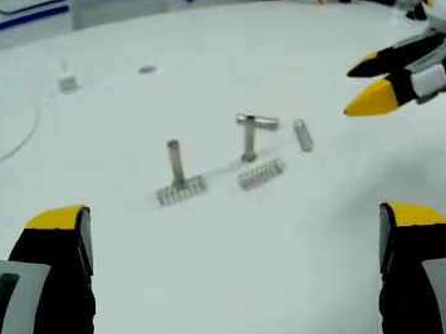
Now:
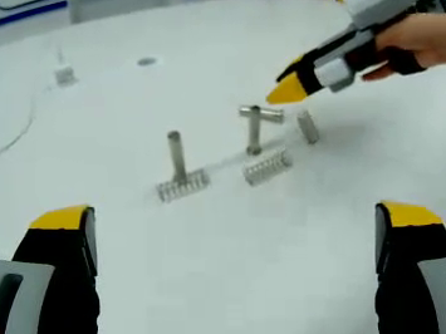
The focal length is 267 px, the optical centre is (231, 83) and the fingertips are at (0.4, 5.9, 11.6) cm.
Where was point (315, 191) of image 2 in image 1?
[310, 196]
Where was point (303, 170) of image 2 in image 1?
[297, 175]
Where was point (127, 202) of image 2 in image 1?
[127, 206]
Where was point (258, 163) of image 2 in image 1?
[252, 170]
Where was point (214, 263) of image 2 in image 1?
[210, 263]
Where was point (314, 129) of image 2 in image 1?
[308, 137]
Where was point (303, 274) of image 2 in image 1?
[296, 274]
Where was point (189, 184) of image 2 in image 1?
[187, 189]
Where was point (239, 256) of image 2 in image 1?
[234, 257]
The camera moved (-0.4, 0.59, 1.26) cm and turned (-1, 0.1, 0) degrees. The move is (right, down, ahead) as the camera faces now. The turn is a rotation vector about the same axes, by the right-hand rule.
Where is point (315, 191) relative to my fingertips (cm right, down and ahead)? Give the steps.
Same point in image 1: (310, 196)
Lens distortion: too large to triangulate
Depth by eye: about 23.6 cm
Right of the camera: about 8.3 cm
Down from the camera: about 10.6 cm
Offset = (right, down, depth) - fingertips = (8.3, 10.6, 23.6) - (0.4, 5.9, 11.6) = (7.9, 4.7, 12.0) cm
If I closed now, would that point be between the fingertips? no
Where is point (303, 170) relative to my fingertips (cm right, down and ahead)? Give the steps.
Same point in image 1: (297, 175)
Lens distortion: small
Without the rotation = (297, 175) rotated by (1, -0.1, 0) degrees = (296, 170)
Shift in x = 296 - 303 = -7 px, too small to triangulate
Depth by eye: about 26.4 cm
Right of the camera: about 7.6 cm
Down from the camera: about 9.2 cm
Offset = (right, down, depth) - fingertips = (7.6, 9.2, 26.4) - (0.4, 5.9, 11.6) = (7.2, 3.3, 14.8) cm
If I closed now, would that point be between the fingertips? no
